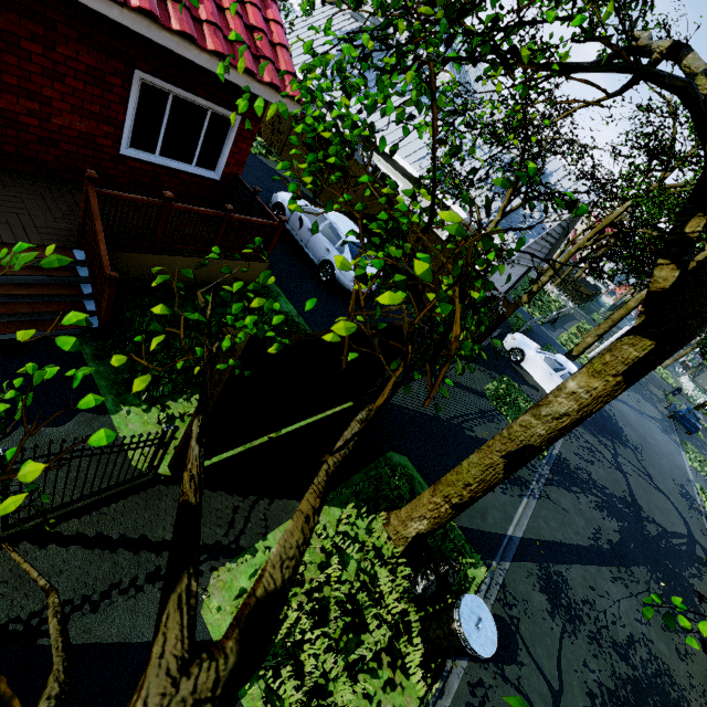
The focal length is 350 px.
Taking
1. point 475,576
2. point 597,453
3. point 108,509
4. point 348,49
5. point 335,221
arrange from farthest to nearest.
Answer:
point 597,453
point 335,221
point 475,576
point 108,509
point 348,49

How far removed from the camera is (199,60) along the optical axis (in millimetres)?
5625

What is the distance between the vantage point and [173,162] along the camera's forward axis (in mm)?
7152

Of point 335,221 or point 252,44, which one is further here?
point 335,221

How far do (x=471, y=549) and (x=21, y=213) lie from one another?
9213 millimetres

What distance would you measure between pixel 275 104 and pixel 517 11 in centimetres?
234

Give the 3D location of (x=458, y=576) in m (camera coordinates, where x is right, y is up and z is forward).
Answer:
(1.79, -3.77, 5.99)

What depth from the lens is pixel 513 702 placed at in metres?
0.83

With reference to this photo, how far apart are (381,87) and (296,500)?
5.18 metres

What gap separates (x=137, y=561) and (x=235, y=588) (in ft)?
3.72

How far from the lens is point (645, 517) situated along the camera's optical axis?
12031 mm

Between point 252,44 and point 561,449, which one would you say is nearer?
point 252,44

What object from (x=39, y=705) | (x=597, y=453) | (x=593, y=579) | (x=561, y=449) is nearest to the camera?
(x=39, y=705)

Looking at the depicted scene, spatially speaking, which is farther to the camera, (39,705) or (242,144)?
(242,144)

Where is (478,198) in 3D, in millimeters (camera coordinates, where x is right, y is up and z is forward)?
(4882, 6044, 13766)

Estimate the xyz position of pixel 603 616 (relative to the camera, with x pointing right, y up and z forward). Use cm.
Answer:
(527, -555, 745)

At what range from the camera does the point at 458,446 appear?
8742 mm

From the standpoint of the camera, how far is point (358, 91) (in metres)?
1.69

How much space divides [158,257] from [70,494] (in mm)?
4008

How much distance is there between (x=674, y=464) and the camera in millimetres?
18609

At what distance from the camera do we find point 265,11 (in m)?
6.88

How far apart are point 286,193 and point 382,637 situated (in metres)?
11.6

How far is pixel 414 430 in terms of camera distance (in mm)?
8180
